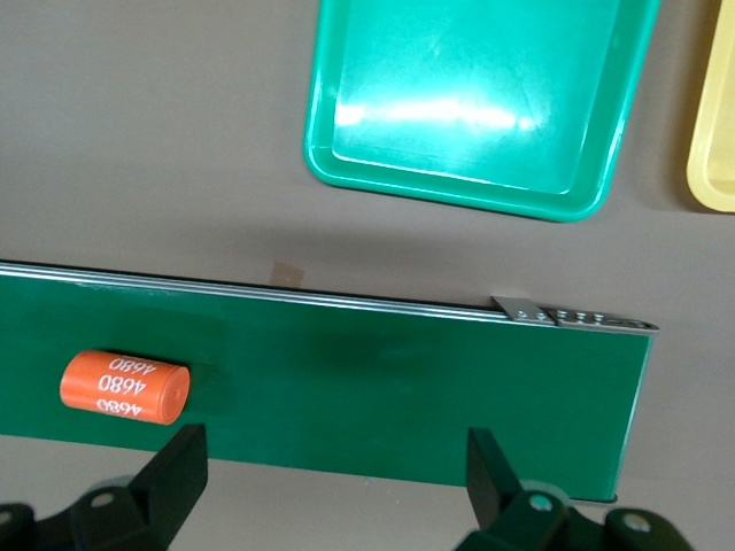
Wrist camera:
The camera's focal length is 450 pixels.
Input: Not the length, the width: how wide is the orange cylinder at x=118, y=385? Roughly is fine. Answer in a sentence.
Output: The real width of the orange cylinder at x=118, y=385 is roughly 5 cm.
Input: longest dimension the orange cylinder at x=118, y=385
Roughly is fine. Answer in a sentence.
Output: The length of the orange cylinder at x=118, y=385 is about 9 cm.
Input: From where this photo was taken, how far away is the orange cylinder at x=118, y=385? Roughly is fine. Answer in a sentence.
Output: The orange cylinder at x=118, y=385 is at a depth of 34 cm.
